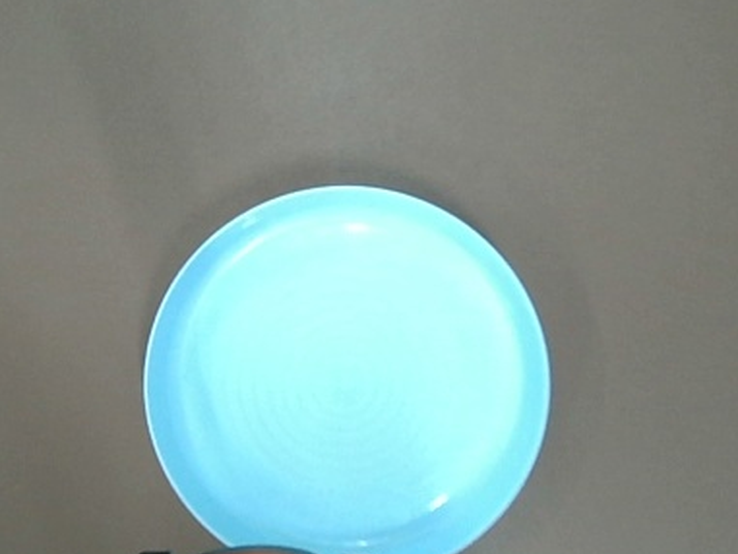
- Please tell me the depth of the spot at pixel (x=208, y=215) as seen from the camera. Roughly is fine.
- Looks like 35 centimetres.
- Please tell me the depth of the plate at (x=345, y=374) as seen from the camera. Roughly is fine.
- Looks like 36 centimetres.
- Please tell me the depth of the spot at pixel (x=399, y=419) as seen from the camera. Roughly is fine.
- Looks like 36 centimetres.
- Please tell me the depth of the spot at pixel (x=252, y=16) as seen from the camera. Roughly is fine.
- Looks like 35 centimetres.
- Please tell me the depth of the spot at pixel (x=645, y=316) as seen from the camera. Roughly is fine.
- Looks like 37 centimetres.
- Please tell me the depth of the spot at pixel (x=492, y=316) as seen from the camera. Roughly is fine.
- Looks like 36 centimetres.
